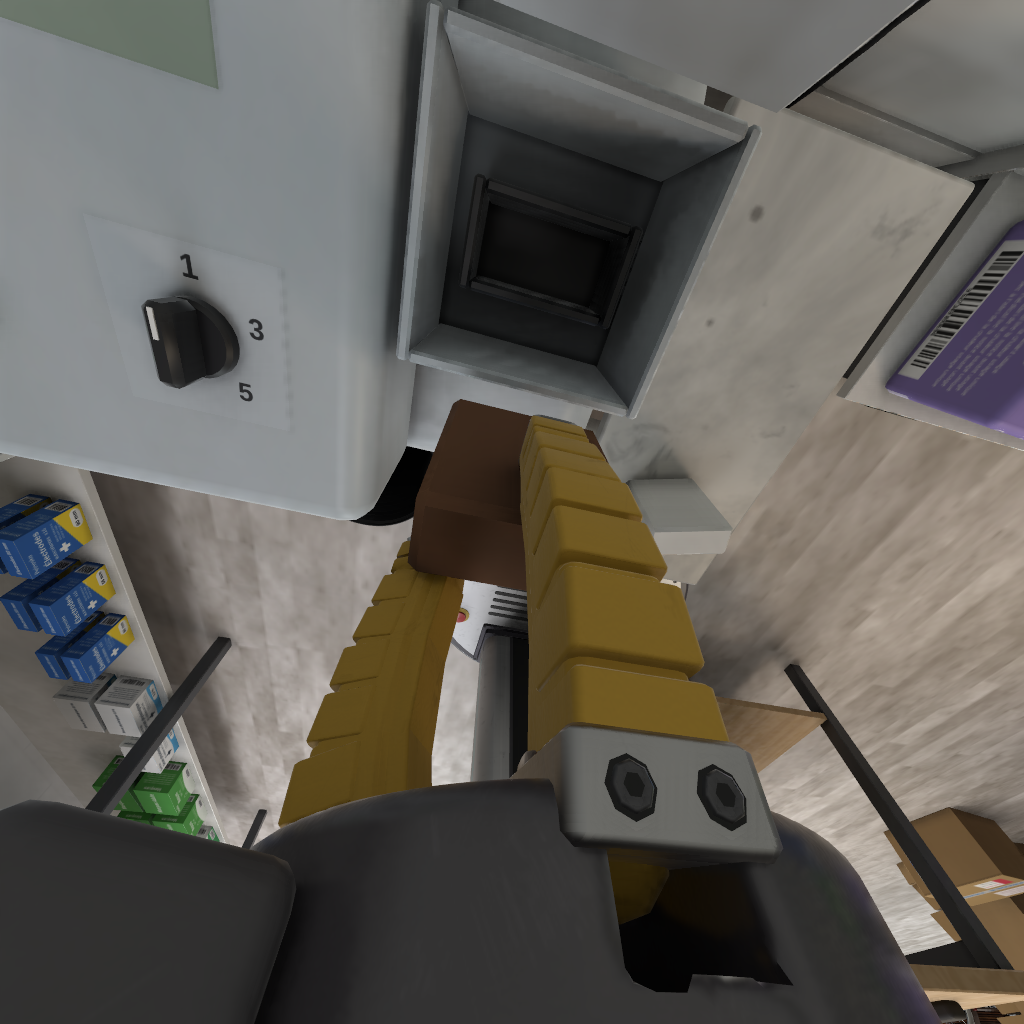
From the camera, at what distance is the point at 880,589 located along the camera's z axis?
1176 mm

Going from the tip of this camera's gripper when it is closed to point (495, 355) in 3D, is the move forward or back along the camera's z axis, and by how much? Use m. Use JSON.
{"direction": "forward", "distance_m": 0.090}

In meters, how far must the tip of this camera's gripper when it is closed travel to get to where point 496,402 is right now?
0.19

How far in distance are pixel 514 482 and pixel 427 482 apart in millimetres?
27

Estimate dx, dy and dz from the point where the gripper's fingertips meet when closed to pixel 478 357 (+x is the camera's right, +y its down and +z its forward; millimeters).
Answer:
(-22, -93, 74)

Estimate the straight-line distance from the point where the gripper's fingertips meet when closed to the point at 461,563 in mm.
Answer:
31

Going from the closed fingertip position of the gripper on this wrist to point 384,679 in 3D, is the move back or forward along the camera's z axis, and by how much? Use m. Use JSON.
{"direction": "back", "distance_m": 0.047}

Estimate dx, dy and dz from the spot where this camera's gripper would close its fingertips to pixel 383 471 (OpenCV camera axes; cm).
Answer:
(-8.5, -3.3, 10.7)

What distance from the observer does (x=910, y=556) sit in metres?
1.11

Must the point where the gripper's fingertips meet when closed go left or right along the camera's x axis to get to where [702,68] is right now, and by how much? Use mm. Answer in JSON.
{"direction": "right", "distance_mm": 60}

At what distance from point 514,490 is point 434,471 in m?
0.03

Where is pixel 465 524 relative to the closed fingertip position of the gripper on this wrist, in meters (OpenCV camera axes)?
(-0.016, -0.004, -0.032)

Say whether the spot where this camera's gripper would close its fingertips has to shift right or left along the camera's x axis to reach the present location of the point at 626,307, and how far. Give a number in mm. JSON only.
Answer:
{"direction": "right", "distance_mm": 70}

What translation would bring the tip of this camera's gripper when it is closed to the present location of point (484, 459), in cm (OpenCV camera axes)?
(-1.3, -2.5, -1.0)

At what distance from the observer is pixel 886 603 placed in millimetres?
1209

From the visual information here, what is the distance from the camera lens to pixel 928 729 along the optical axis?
1.61 m

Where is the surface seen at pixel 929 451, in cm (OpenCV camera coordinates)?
(99.8, -14.5, 92.8)

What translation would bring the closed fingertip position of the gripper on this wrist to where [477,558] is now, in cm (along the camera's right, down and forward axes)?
(-1.4, 0.6, -2.5)

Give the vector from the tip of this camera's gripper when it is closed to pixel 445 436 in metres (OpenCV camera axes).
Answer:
(-0.027, -0.035, 0.000)

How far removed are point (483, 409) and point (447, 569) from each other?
0.275ft
